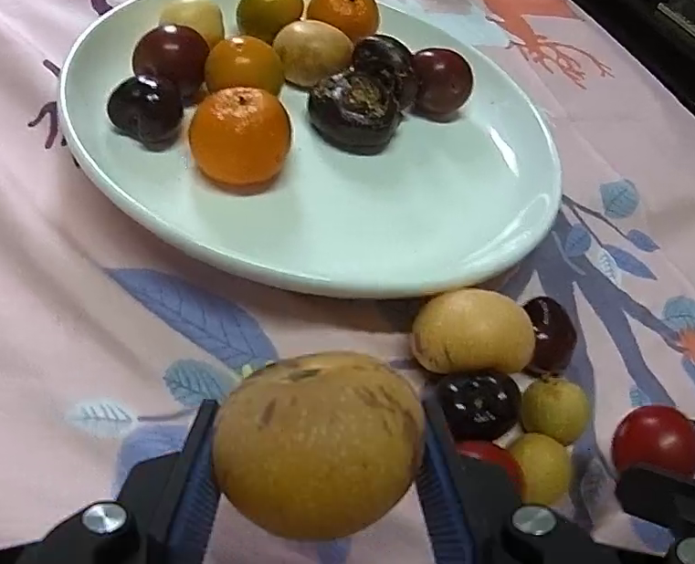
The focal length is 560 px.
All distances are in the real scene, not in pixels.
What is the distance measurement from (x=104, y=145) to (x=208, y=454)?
0.18 metres

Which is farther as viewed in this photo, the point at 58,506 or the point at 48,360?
the point at 48,360

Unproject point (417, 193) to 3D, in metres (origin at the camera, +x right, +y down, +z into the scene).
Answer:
(0.035, -0.044, 0.275)

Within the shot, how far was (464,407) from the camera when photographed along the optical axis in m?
0.18

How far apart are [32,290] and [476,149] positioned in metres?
0.24

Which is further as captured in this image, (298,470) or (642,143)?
(642,143)

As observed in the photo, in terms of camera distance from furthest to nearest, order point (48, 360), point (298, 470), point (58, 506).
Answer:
point (48, 360), point (58, 506), point (298, 470)

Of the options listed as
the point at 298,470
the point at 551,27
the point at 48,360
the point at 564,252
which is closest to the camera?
the point at 298,470

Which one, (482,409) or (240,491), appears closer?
(240,491)

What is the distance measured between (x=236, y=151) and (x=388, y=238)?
0.08 m

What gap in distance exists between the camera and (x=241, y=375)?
0.20 meters

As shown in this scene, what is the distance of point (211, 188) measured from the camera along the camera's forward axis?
240mm

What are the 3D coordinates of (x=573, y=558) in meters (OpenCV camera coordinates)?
(0.034, 0.041, 0.071)

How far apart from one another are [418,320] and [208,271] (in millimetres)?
85

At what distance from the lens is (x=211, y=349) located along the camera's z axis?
19.8cm

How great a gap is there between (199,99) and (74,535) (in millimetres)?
239

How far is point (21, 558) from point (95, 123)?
0.686 feet

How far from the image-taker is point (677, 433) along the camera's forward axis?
0.503 feet

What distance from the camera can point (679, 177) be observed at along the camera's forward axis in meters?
0.36

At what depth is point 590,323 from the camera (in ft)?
0.84

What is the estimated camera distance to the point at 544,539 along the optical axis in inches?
2.97

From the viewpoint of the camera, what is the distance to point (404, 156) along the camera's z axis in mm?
290

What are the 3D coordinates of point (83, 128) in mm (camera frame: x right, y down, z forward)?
(-113, -66, 217)
